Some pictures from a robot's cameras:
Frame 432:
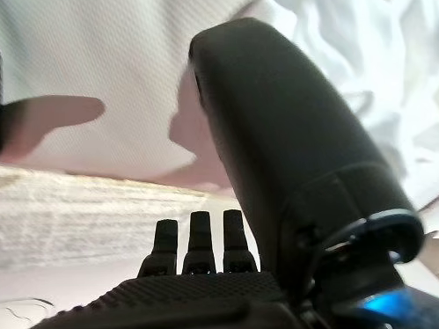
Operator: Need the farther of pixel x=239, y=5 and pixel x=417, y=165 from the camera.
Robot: Pixel x=417, y=165
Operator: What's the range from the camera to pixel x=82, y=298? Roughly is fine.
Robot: 55 inches
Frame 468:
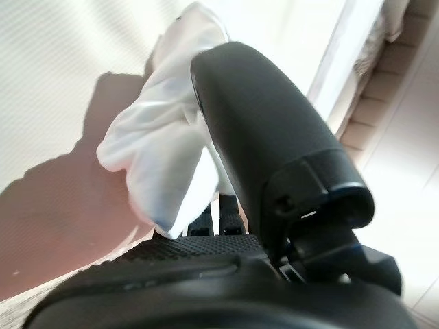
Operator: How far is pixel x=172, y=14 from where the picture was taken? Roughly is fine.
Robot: 6 inches
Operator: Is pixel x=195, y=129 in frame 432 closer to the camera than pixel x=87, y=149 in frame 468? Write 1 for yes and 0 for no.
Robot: 0
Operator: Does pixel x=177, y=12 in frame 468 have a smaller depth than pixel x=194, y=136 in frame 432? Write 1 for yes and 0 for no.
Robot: 1
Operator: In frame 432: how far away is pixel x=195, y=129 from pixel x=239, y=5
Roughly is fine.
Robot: 4 inches
